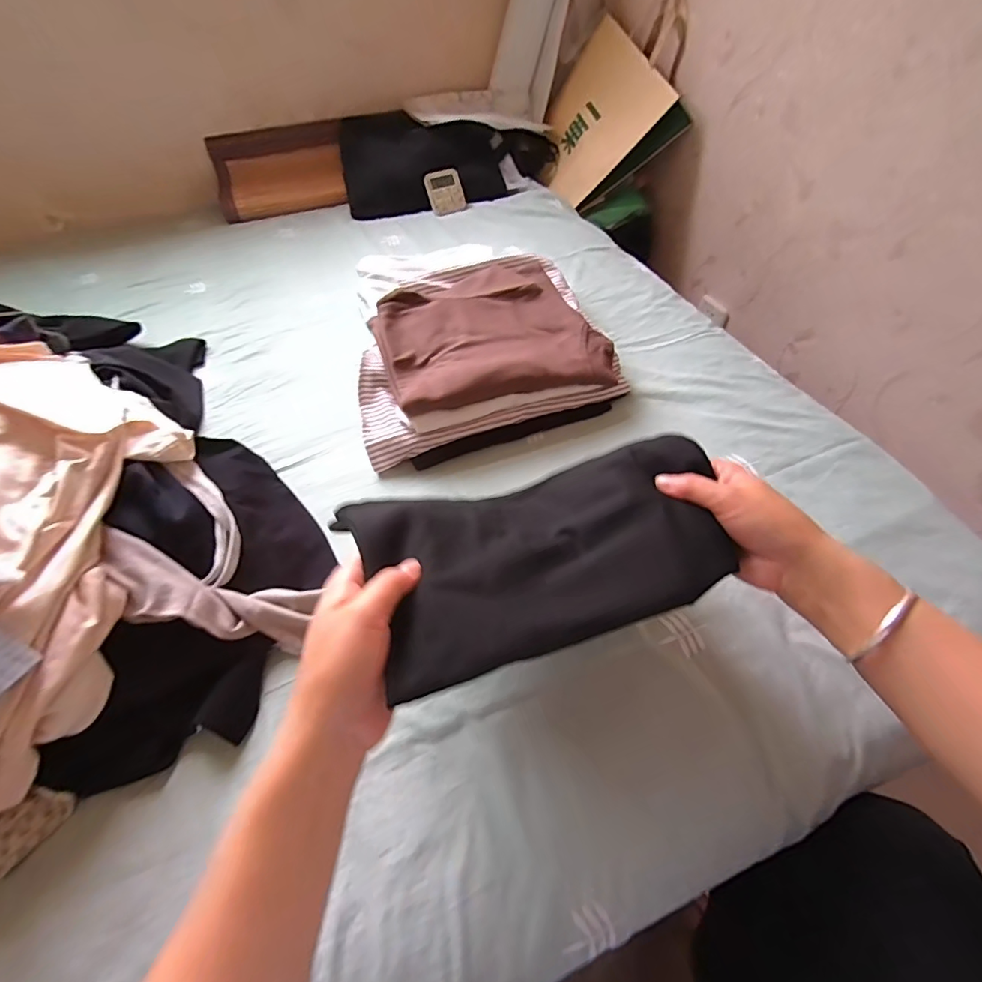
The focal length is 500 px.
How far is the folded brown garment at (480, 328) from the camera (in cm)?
67.5
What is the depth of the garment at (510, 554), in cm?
35.3
